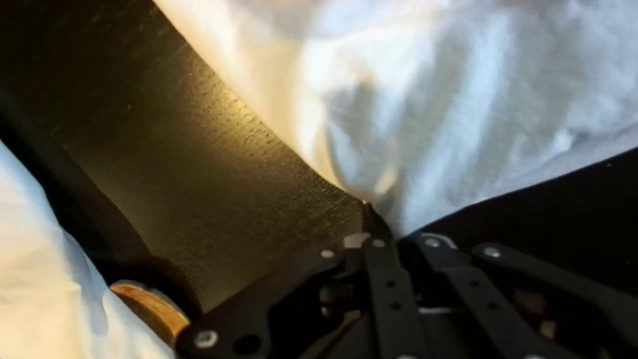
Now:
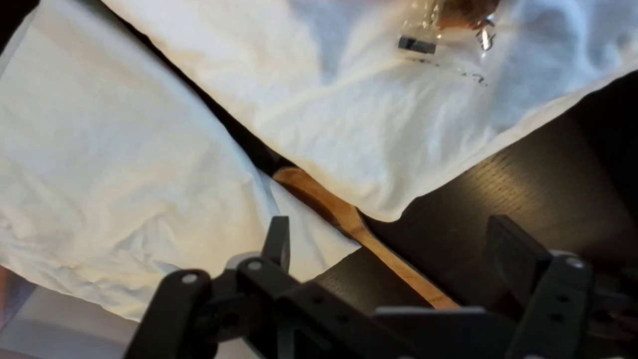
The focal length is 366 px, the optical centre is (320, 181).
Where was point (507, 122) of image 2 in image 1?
hidden
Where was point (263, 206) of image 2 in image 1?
[87, 317]
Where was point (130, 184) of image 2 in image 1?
out of view
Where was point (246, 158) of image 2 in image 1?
[81, 265]
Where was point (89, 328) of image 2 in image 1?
out of view
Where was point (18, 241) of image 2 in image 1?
out of view
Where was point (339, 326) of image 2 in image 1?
on the gripper
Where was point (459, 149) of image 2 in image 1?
hidden
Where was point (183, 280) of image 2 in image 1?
on the gripper
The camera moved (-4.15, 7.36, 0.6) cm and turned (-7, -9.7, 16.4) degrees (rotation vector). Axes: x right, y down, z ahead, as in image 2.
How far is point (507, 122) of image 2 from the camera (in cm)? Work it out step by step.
Match in image 1: hidden, so can't triangulate
Estimated depth ≈ 19.8 cm
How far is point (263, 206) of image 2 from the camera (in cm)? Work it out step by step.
Match in image 1: (87, 317)
Lens distortion: small
With the camera's turn undone = (87, 317) rotated by (7, 9.7, -16.4) degrees = (208, 305)
Shift in y = 305 − 206 = 99 px
Pixels from centre = 305 − 181 = 124 px
Depth = (focal length × move down − pixels from centre × move ahead) / shift = (366 × 7.36 − 124 × 0.6) / 99 = (2693.76 − 74.4) / 99 = 2619.36 / 99 = 26.5 cm
